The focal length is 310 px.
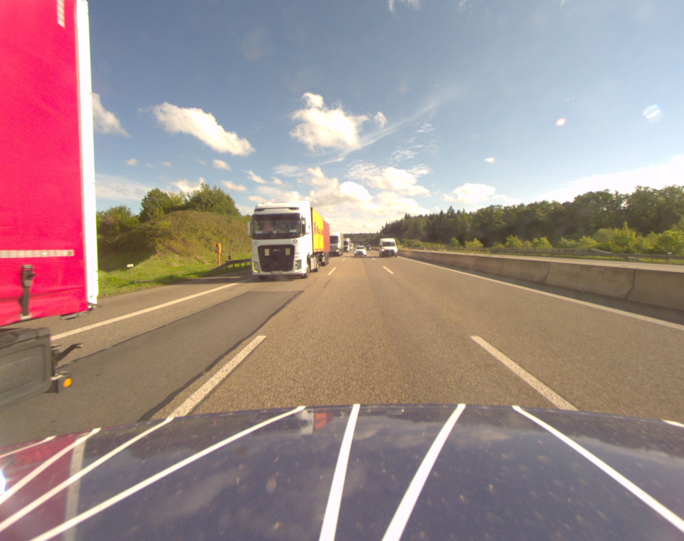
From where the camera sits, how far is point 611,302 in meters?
7.76

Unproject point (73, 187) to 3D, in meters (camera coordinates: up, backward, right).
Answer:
(0.72, -2.74, -2.30)

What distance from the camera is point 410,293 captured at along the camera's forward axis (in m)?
10.5

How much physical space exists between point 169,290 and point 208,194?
1781 inches

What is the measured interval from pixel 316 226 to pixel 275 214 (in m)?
4.57

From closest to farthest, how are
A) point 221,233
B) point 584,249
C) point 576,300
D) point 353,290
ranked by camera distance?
point 576,300 < point 353,290 < point 221,233 < point 584,249

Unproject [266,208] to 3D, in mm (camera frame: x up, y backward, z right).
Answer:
(2930, -14739, -3562)

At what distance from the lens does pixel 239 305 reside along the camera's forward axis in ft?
31.7

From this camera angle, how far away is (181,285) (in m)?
14.9

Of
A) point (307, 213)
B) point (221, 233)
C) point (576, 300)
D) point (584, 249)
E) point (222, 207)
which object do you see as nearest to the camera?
point (576, 300)

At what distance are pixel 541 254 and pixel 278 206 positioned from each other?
41.6m

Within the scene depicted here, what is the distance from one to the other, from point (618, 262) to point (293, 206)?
28550 mm

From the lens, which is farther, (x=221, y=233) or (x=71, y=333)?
(x=221, y=233)

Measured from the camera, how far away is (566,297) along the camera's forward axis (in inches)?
343

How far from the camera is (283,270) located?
14647 millimetres

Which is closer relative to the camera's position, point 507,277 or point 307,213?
point 507,277

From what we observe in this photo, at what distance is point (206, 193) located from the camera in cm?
5258

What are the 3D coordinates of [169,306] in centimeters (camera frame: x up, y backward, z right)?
(-104, -974, -517)

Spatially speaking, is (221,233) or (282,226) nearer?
(282,226)

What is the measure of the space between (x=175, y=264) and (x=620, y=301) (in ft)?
84.1

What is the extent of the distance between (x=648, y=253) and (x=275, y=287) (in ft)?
126

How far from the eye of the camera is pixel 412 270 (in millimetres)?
19342

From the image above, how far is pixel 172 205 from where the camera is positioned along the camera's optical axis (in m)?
54.7
